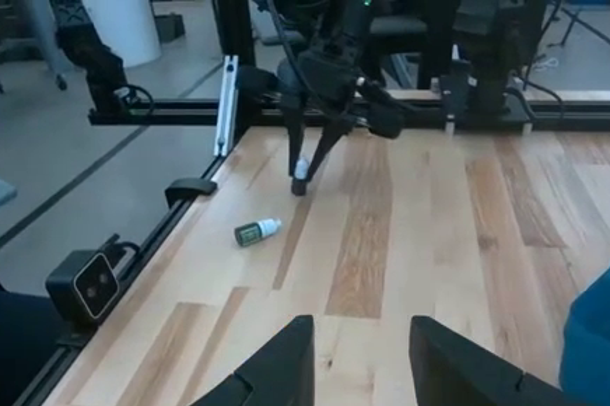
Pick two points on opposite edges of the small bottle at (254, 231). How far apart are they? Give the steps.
Actual size ≈ 5.0 cm
Endpoints: (235, 238), (280, 223)
Apparent size = √((280 - 235)² + (238 - 223)²) = 47 px
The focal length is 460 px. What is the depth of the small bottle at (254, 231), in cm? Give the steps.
Depth = focal length · actual size / apparent size = 460 · 5.0 / 47 = 48.9 cm
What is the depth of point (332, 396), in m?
0.32
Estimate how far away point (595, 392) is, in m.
0.29
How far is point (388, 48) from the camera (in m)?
1.08
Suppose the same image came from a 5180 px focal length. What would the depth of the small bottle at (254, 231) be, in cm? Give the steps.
Depth = focal length · actual size / apparent size = 5180 · 5.0 / 47 = 551.1 cm
